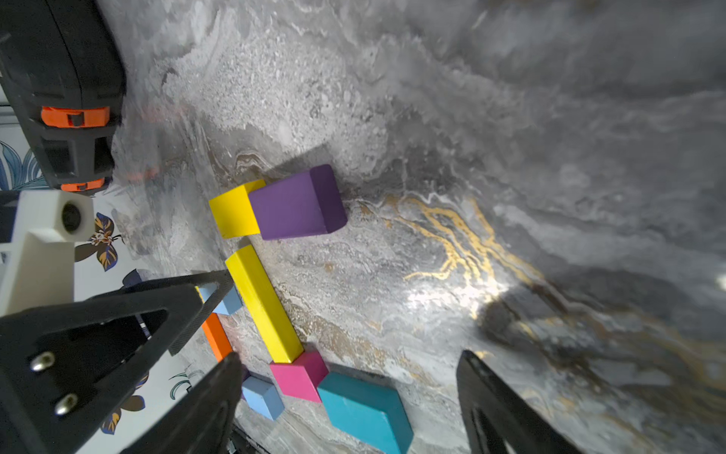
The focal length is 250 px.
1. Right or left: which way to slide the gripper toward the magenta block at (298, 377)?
Looks like left.
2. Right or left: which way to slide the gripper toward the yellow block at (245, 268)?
Looks like left.
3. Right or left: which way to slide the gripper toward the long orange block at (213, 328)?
Looks like left.
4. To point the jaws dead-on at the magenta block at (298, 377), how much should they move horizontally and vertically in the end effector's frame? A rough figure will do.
To line the gripper up with the magenta block at (298, 377) in its own frame, it should move 0.04 m left and 0.09 m down.
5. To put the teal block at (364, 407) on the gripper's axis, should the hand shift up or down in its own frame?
In the gripper's own frame, pointing straight at the teal block at (364, 407) requires the gripper to move down.
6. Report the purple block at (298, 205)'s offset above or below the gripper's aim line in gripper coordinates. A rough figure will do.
In the end effector's frame, the vertical correction needed to align with the purple block at (298, 205) is 0.04 m up.
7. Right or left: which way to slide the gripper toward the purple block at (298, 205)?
Looks like left.
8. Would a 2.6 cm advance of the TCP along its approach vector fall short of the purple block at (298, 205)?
Yes.
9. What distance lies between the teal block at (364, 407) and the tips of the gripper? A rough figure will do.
The fingertips are 0.07 m from the teal block at (364, 407).
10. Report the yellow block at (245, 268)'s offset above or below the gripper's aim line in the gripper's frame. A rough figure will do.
For the arm to point straight at the yellow block at (245, 268), its up/down shift in gripper coordinates is 0.03 m down.
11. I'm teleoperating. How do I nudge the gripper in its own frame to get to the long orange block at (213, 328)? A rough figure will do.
The fingertips will meet the long orange block at (213, 328) after a gripper-frame move of 0.17 m left, 0.16 m down and 0.17 m forward.
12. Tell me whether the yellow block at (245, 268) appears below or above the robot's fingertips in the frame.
The yellow block at (245, 268) appears above the robot's fingertips in the frame.
